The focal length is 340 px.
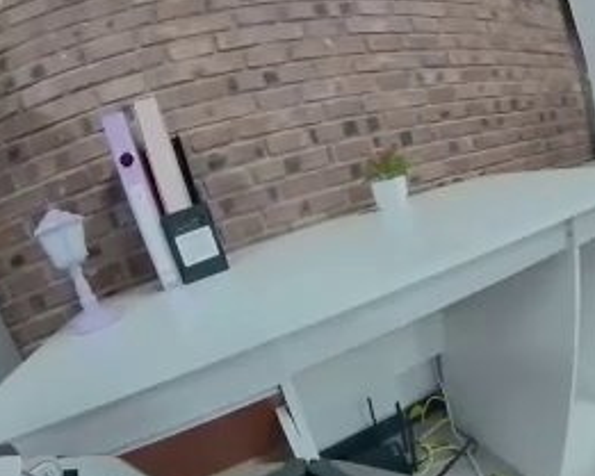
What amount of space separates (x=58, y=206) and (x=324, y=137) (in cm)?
70.0

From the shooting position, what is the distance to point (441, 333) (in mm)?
941

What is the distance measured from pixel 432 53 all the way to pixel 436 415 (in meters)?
1.20

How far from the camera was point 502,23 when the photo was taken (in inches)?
44.93

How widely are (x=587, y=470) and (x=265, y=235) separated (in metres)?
1.08

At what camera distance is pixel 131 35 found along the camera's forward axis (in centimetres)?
77.7

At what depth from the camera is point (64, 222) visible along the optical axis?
44.6 centimetres

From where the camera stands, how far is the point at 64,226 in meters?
0.45

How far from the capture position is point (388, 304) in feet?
1.28

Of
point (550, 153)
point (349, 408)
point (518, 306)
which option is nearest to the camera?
point (518, 306)

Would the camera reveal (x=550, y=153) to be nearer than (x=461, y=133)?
No

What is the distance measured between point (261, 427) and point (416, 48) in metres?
1.13

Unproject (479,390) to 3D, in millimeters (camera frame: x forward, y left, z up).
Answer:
(819, -506, -409)

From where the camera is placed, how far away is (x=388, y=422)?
97.5cm

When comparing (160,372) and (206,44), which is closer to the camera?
(160,372)

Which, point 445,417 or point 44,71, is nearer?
point 44,71

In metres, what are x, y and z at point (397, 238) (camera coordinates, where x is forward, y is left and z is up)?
(0.498, -0.147, 0.002)

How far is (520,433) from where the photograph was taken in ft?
2.24

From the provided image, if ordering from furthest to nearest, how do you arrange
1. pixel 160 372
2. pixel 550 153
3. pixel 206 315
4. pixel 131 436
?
pixel 550 153
pixel 206 315
pixel 131 436
pixel 160 372

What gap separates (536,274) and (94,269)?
974 millimetres

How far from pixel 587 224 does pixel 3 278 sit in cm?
123.4

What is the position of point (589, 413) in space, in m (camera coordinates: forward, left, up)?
(0.765, -0.893, -0.501)

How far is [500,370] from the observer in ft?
2.38
